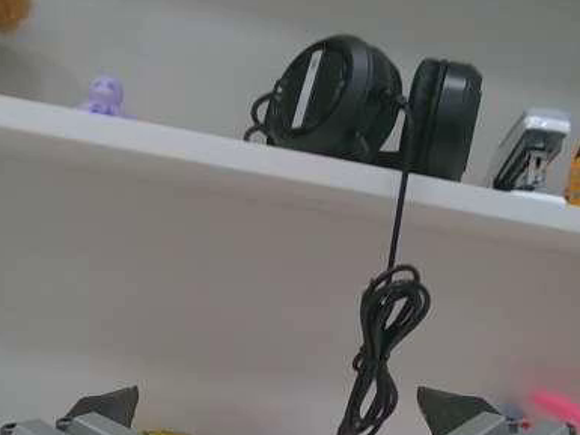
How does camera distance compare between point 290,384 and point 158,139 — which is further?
point 290,384

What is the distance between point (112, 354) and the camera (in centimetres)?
58.2

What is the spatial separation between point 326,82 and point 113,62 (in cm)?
25.8

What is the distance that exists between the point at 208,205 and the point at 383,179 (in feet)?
0.836

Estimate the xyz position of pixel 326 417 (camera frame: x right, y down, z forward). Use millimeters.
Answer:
(39, 220, 633)

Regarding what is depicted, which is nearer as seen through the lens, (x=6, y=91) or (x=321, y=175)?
(x=321, y=175)

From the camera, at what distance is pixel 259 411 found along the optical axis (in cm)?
61.7

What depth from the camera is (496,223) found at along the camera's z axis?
1.533 feet

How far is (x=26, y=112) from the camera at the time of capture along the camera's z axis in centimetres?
34.6

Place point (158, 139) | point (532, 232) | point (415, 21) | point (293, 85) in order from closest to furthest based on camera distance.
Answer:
point (158, 139)
point (293, 85)
point (532, 232)
point (415, 21)

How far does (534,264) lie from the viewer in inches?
27.00

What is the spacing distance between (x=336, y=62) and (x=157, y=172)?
17.1cm

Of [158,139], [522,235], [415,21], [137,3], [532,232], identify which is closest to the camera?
[158,139]

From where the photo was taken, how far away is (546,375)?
2.269 ft

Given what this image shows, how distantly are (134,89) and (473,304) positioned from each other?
43.4 centimetres

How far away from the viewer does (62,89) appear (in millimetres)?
573

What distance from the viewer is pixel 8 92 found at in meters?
0.561

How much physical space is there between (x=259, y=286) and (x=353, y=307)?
0.105 meters

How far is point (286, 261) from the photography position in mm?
623

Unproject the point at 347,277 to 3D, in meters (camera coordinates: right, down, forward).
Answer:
(0.061, 0.066, 0.637)

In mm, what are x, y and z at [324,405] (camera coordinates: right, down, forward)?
(38, 206, 632)

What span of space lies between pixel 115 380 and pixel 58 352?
64mm

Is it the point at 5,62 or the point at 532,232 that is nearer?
the point at 532,232
